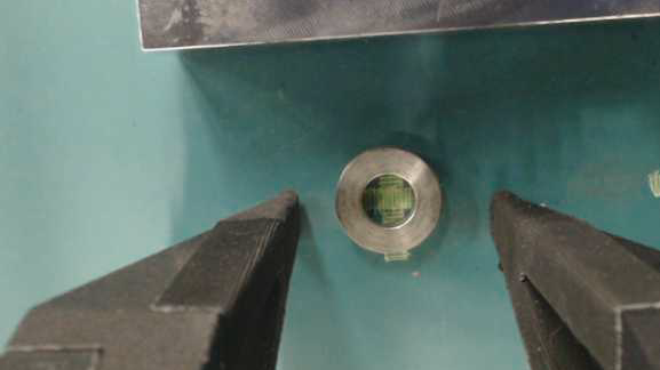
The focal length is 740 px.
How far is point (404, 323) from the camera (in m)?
0.174
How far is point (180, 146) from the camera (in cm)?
16.7
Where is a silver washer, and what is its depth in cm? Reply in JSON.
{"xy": [390, 241], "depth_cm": 16.8}
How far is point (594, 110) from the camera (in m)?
0.166
